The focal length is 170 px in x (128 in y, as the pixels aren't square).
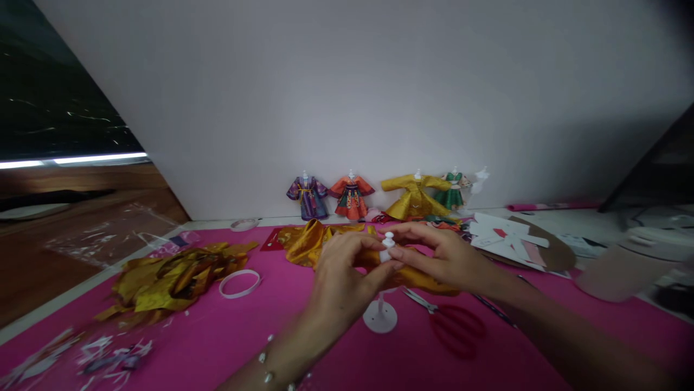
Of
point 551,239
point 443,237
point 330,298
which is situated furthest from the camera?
point 551,239

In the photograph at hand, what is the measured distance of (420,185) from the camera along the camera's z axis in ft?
1.976

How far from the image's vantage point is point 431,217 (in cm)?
59.0

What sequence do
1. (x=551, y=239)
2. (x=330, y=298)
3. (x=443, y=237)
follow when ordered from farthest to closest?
(x=551, y=239), (x=443, y=237), (x=330, y=298)

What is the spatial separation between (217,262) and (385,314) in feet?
1.399

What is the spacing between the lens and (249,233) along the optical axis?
1.961ft

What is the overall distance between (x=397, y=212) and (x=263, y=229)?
0.501 meters

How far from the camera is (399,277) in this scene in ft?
0.659

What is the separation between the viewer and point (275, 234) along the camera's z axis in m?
0.592

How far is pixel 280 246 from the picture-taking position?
522mm

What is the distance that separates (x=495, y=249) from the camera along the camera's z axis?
469mm

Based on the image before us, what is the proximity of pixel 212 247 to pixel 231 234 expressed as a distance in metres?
0.078

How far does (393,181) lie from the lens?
629 millimetres

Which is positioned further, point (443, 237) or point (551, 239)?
point (551, 239)

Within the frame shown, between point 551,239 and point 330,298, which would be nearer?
point 330,298

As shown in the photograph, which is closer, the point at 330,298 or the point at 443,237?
the point at 330,298

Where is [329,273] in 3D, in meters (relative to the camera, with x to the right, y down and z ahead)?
(-0.022, 0.094, 0.158)

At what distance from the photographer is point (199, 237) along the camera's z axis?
0.560 meters

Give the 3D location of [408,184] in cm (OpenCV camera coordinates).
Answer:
(19.8, -6.4, 60.8)

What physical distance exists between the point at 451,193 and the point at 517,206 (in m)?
0.362

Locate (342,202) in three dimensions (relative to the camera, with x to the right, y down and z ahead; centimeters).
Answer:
(-4.5, 2.6, 68.5)

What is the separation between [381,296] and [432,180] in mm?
519

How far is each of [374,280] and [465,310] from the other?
287 mm
